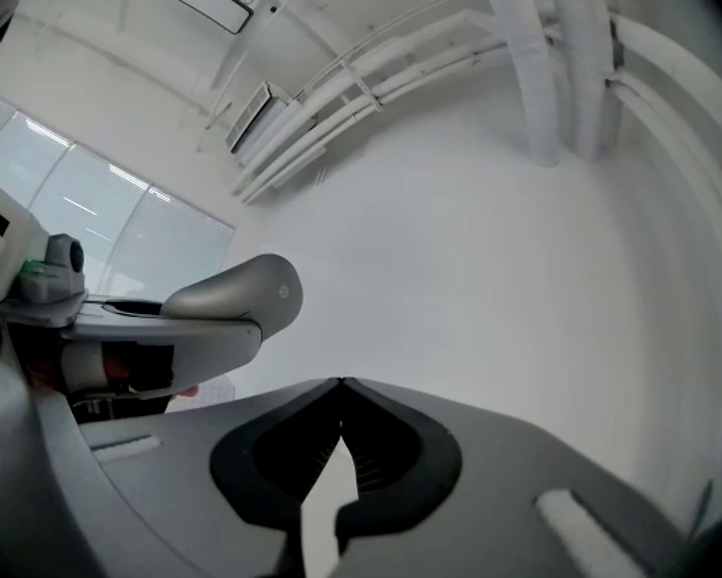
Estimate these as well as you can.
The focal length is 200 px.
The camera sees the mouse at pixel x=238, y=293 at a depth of 12 centimeters.
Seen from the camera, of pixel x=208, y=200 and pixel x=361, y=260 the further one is pixel x=208, y=200.
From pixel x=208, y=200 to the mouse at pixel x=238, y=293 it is 271 centimeters.
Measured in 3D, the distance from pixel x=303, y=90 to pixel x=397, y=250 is 170 centimeters.
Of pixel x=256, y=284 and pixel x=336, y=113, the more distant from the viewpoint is pixel x=336, y=113.
